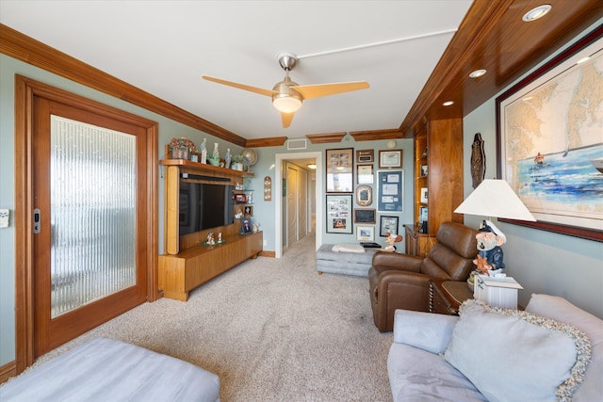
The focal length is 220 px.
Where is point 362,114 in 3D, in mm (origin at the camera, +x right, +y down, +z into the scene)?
(860, -1226, 3107)

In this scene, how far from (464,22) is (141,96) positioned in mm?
2973

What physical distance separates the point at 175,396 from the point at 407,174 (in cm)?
405

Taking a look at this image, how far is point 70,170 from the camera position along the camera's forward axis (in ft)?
6.42

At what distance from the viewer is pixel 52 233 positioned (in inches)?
73.0

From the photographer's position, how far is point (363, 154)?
408cm

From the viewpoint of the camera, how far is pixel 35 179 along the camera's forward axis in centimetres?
174

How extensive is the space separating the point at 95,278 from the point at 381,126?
4227 mm

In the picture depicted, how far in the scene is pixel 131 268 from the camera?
250 cm

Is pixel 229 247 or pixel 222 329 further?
pixel 229 247

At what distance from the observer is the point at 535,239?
159 cm

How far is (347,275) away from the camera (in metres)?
3.52

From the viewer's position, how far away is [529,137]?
1588 mm

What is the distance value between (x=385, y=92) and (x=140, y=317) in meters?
3.59

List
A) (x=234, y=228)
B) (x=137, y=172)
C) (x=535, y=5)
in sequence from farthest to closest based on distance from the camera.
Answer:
(x=234, y=228)
(x=137, y=172)
(x=535, y=5)

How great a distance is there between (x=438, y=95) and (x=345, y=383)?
8.42ft

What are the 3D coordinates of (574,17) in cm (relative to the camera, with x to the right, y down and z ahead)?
(145, -98, 117)

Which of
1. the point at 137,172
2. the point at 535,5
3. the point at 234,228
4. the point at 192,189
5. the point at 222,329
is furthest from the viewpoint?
the point at 234,228

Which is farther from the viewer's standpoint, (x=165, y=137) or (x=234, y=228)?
(x=234, y=228)

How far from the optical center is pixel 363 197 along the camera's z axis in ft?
13.5

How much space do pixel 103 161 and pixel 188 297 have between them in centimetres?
180

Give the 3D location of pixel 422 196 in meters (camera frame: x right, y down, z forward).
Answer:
(1.92, -0.07, 3.48)

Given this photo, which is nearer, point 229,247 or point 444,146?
point 444,146
